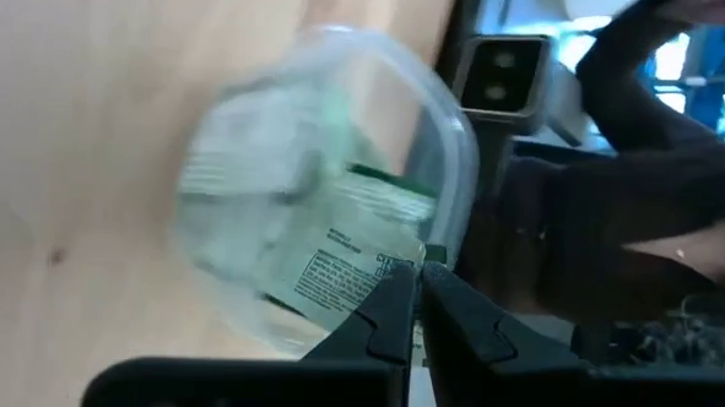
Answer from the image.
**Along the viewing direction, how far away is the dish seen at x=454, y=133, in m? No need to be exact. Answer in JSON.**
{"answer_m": 0.13}

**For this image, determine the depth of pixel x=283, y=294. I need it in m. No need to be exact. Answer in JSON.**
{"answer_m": 0.11}

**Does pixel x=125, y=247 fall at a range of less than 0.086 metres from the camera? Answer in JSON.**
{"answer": false}

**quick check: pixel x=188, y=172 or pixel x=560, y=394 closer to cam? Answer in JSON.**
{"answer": "pixel x=560, y=394"}

